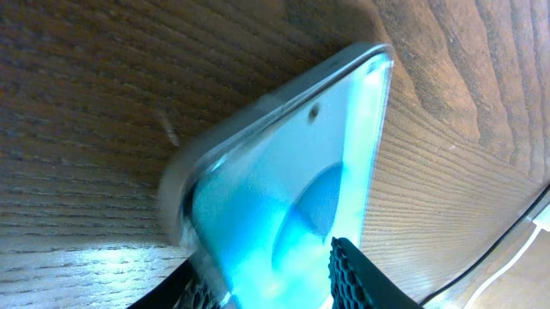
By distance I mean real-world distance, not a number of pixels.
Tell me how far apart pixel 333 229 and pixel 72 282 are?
3.67 inches

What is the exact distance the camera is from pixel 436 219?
0.211 metres

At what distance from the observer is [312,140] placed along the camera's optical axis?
8.4cm

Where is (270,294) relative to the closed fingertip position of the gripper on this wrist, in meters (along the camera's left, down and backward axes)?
(0.002, 0.022, -0.016)

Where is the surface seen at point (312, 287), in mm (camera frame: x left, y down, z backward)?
(-17, 65, -136)

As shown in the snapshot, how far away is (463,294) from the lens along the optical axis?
0.578 meters

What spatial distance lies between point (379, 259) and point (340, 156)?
13.0cm

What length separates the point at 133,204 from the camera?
71 mm

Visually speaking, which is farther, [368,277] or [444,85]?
[444,85]

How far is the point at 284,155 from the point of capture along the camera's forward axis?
80mm

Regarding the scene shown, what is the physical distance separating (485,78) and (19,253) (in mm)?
181

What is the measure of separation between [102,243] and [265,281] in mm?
58

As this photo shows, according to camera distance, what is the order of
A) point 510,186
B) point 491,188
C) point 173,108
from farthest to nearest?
point 510,186
point 491,188
point 173,108

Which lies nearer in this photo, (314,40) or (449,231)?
(314,40)

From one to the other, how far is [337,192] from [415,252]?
0.547 feet

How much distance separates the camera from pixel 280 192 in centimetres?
8.6

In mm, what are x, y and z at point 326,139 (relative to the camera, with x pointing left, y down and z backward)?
(-15, -5, -87)

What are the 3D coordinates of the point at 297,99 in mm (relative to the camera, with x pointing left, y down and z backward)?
(-5, -15, -73)

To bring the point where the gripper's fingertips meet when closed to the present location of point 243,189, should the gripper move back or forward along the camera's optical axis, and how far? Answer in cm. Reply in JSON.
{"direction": "back", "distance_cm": 1.9}

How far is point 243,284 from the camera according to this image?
0.316ft

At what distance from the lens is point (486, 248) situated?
0.420 m

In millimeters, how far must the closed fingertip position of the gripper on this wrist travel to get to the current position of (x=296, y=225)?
13

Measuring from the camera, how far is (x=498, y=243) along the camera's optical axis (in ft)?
1.421

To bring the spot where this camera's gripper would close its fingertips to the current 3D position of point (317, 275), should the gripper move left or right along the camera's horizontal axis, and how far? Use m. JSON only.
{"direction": "right", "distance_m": 0.020}

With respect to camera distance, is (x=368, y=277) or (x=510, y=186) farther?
(x=510, y=186)

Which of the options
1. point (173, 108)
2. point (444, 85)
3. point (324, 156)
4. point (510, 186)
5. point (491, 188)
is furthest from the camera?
point (510, 186)

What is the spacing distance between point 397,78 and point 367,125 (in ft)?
0.064
